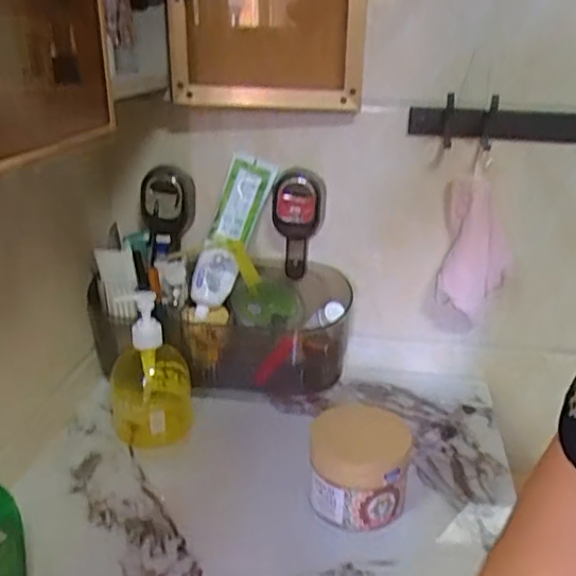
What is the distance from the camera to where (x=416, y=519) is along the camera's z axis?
1.905ft

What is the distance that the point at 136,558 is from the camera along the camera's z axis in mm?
532

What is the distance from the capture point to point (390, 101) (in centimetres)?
69.0

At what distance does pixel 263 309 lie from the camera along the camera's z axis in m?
0.784

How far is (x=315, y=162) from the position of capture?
714 mm

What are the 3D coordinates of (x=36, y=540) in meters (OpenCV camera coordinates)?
(-0.221, 0.222, 0.543)

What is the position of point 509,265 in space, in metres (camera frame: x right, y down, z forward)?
(0.257, -0.026, 0.705)

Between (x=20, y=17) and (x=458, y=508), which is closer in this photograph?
(x=20, y=17)

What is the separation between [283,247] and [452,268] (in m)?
0.213

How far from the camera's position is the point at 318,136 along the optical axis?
70.1cm

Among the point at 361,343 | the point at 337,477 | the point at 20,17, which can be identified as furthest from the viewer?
the point at 361,343

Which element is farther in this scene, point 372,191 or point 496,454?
point 372,191

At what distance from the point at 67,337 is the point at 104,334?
0.219 meters

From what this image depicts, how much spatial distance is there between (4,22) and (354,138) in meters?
0.374

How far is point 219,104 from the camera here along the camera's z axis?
26.48 inches

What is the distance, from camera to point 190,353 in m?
0.716

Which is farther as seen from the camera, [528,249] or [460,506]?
[528,249]

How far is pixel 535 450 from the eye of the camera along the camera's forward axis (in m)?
0.813

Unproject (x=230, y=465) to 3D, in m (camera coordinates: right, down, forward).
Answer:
(-0.062, 0.191, 0.661)

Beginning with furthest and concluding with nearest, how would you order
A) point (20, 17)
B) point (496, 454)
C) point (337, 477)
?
point (496, 454) → point (337, 477) → point (20, 17)

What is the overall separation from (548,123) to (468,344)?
0.940 ft

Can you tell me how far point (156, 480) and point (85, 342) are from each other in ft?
1.237

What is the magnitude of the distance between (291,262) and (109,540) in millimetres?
380
